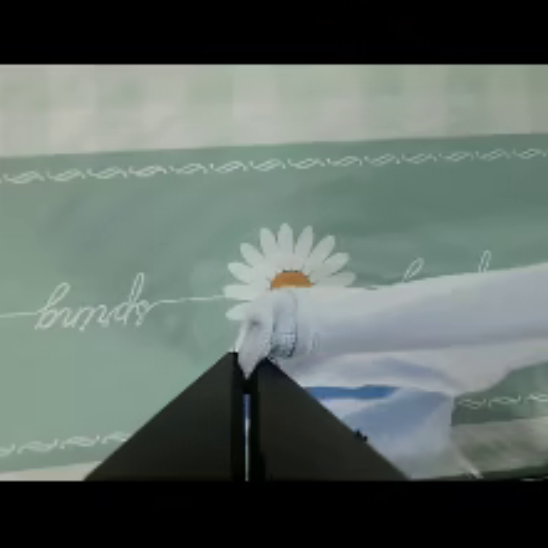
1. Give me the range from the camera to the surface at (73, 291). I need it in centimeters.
49 cm
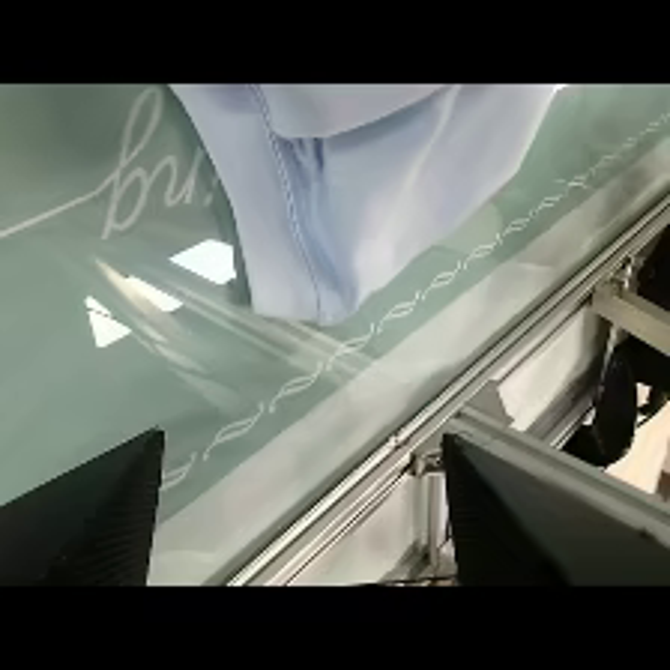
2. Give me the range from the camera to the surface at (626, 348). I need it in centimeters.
57 cm
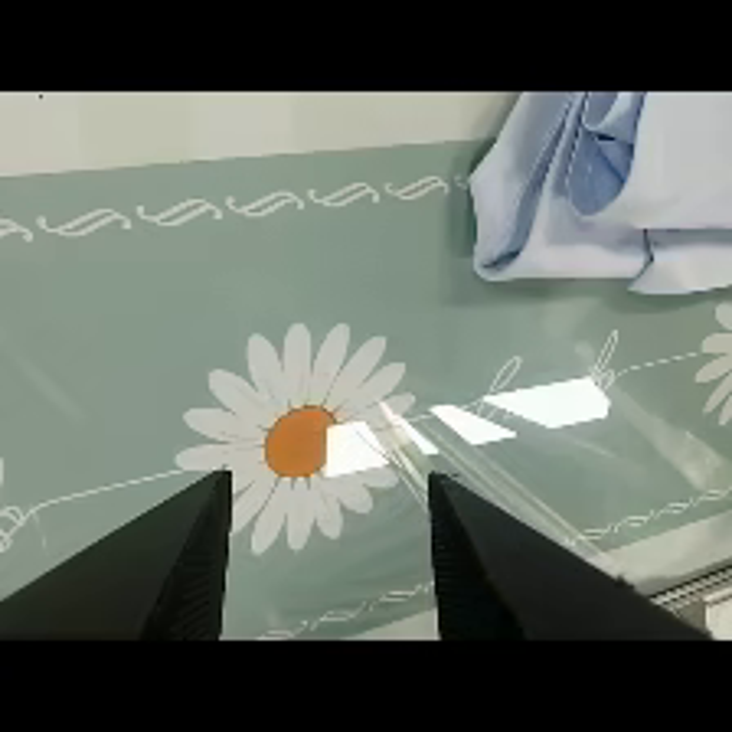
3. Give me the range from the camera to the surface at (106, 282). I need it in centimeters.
29 cm
